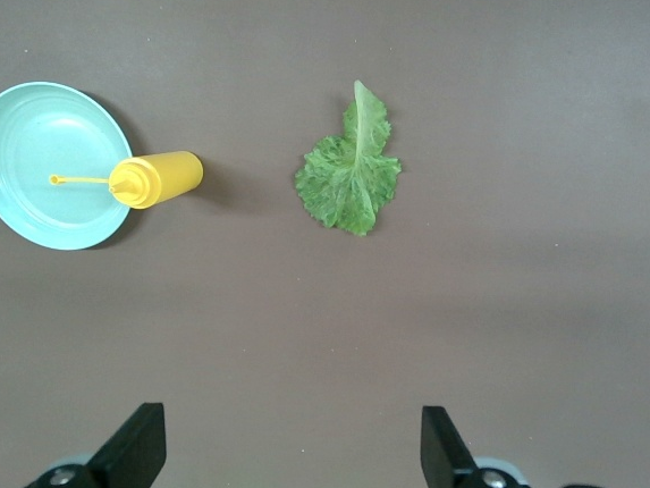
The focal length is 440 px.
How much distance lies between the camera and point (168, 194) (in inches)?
17.67

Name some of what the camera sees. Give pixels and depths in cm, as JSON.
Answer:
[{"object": "mint-green plate", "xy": [28, 199], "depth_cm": 55.6}, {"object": "yellow squeeze bottle", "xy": [159, 178], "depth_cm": 41.7}, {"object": "lettuce leaf", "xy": [352, 170], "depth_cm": 51.9}]

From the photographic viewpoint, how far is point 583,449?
24.03 inches

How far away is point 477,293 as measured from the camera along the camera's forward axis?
0.563 metres

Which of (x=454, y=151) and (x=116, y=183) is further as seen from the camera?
(x=454, y=151)

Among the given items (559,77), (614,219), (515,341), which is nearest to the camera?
(559,77)

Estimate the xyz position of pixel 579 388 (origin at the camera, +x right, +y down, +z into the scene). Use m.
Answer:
(0.347, 0.198, 0.588)

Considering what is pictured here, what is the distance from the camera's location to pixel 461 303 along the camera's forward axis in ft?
1.861

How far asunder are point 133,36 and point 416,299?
0.465 m

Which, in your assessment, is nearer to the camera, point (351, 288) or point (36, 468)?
point (351, 288)

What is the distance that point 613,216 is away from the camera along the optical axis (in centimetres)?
53.0

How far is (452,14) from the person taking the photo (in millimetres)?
487

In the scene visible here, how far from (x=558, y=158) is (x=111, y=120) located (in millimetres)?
526

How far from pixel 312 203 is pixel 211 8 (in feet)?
0.810

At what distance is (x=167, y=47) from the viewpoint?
0.510 metres

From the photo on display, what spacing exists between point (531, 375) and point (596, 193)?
251 millimetres

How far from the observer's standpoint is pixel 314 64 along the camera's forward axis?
0.507 m

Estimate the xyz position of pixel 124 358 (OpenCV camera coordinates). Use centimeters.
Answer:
(-28.4, 16.1, 61.3)
